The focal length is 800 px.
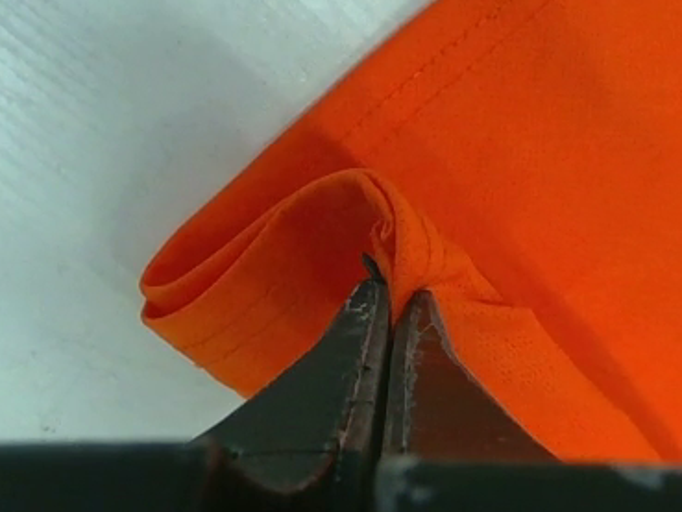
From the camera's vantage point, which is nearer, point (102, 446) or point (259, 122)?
point (102, 446)

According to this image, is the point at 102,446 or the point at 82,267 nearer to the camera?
the point at 102,446

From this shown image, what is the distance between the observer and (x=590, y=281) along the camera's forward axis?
21.1 cm

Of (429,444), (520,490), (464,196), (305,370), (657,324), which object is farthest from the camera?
(657,324)

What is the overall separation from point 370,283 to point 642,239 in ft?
0.328

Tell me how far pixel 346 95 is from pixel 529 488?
0.151 m

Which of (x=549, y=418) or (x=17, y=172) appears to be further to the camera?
(x=549, y=418)

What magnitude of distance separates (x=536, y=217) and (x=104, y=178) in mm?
103

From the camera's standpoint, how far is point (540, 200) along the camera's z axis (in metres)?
0.198

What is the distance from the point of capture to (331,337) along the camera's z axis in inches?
4.51

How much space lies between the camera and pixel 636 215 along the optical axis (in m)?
0.206

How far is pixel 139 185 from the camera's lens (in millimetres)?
176

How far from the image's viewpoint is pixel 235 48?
16.8 cm

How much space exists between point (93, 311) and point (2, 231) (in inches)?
1.02

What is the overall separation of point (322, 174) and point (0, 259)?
7.0cm

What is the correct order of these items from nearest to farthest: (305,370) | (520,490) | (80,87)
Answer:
(520,490) → (305,370) → (80,87)

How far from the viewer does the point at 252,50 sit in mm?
168

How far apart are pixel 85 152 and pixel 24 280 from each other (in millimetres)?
32

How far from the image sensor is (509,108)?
7.33 inches

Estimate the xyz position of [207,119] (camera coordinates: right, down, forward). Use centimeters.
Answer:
(-2.8, -2.9, 17.3)

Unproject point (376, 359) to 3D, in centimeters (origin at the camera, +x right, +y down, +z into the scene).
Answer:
(0.5, 1.4, 10.7)

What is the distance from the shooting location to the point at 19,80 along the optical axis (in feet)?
0.530

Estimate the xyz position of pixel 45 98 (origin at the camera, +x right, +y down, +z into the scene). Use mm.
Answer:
(-58, -32, 164)
